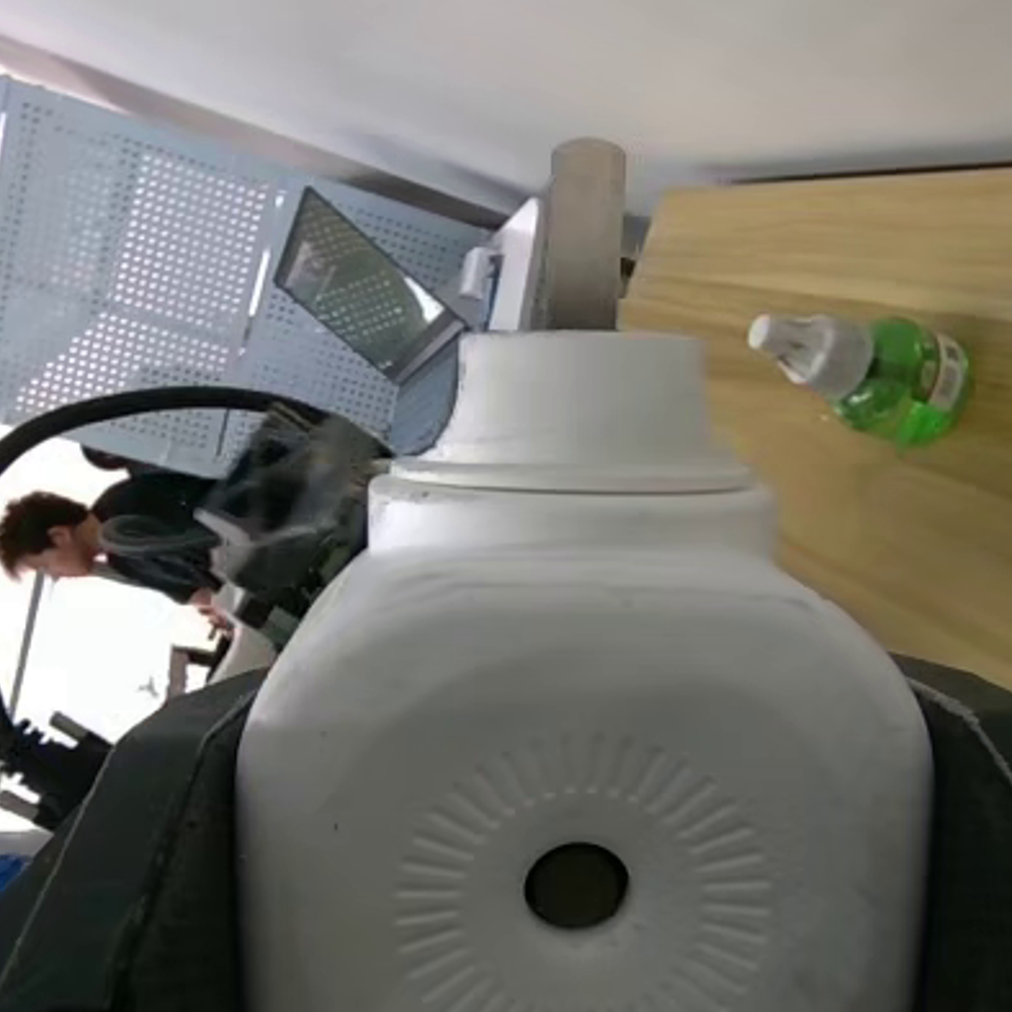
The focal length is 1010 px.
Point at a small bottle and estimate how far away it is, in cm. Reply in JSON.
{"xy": [894, 374], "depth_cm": 36.5}
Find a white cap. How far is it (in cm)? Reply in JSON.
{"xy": [825, 354], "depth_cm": 36.1}
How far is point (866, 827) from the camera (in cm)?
7.7
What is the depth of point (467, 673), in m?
0.07
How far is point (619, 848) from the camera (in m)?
0.08
